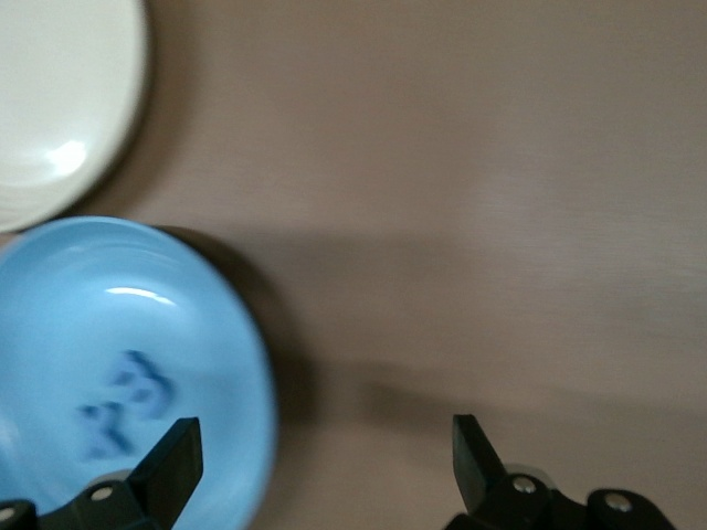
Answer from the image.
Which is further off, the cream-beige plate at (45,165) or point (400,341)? cream-beige plate at (45,165)
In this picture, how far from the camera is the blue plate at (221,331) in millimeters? 228
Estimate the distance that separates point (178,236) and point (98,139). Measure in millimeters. 79
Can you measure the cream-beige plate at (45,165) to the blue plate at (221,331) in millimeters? 156
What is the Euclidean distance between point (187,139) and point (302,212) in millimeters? 80
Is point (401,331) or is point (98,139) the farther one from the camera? point (98,139)
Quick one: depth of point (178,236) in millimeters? 242
